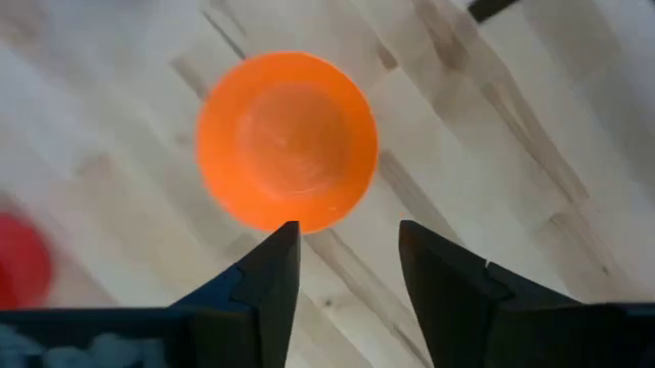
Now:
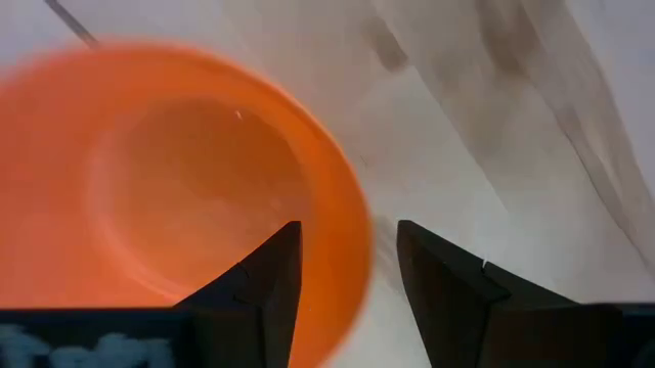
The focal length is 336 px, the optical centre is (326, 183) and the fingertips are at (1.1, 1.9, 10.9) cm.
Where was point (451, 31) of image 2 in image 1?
[419, 48]
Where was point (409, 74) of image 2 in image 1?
[398, 71]
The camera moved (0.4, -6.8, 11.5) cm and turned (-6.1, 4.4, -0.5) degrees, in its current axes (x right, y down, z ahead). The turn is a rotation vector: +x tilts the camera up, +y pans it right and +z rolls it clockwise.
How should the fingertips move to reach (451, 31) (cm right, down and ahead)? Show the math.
In image 1: (419, 48)
Lens distortion: small
Without the rotation = (419, 48) rotated by (6.1, -4.4, 0.5) degrees = (397, 8)
Disparity in x = 397 - 451 = -54 px
Pixels from centre = 397 - 326 = 71 px
Depth = (focal length × move right - pixels from centre × move ahead) / disparity = (336 × 0.4 - 71 × 11.5) / (-54) = (134.4 - 816.5) / (-54) = -682.1 / (-54) = 12.6 cm
Right of the camera ≈ 4.8 cm
Down from the camera ≈ -5.8 cm
From the fingertips = (right, down, depth) - fingertips = (4.8, -5.8, 12.6) - (1.1, 1.9, 10.9) = (3.7, -7.7, 1.7) cm
Between the fingers? no
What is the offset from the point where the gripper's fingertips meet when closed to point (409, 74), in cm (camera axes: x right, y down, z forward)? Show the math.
In image 1: (398, 71)
Lens distortion: small
Without the rotation = (398, 71) rotated by (6.1, -4.4, 0.5) degrees = (375, 32)
Disparity in y = 32 - 74 = -42 px
Pixels from centre = 32 - 183 = -151 px
Depth = (focal length × move down - pixels from centre × move ahead) / disparity = (336 × (-6.8) - (-151) × 11.5) / (-42) = (-2284.8 - (-1736.5)) / (-42) = -548.3 / (-42) = 13.1 cm
Right of the camera = (x - centre x) × depth / focal length = (409 - 326) × 13.1 / 336 = 3.2 cm
Down from the camera = (y - centre y) × depth / focal length = (74 - 183) × 13.1 / 336 = -4.2 cm
From the fingertips = (right, down, depth) - fingertips = (3.2, -4.2, 13.1) - (1.1, 1.9, 10.9) = (2.1, -6.1, 2.2) cm
Between the fingers? no
